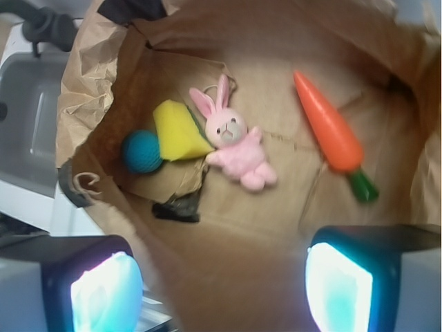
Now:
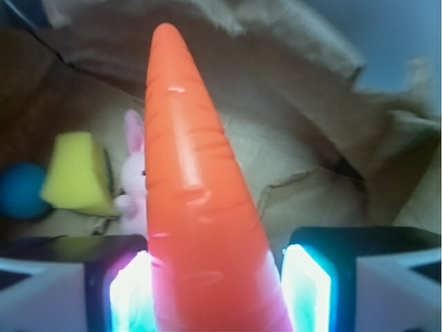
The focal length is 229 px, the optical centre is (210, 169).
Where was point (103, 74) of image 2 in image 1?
[179, 48]
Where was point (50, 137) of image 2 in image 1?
[148, 108]
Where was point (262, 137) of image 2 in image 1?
[320, 73]
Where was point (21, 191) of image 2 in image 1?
[146, 149]
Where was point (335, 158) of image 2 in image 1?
[385, 80]
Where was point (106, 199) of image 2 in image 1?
[211, 143]
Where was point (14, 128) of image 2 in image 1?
[121, 107]
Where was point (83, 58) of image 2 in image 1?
[164, 38]
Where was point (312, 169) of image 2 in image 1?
[367, 93]
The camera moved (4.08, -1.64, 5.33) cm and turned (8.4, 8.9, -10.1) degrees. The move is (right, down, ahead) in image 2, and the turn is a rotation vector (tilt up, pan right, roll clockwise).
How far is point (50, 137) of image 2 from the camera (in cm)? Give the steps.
In image 1: (148, 108)
Lens distortion: too large to triangulate
Depth by eye ~ 18.2 cm
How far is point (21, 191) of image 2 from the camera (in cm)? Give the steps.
In image 1: (146, 149)
Lens distortion: too large to triangulate
Depth by eye ~ 14.6 cm
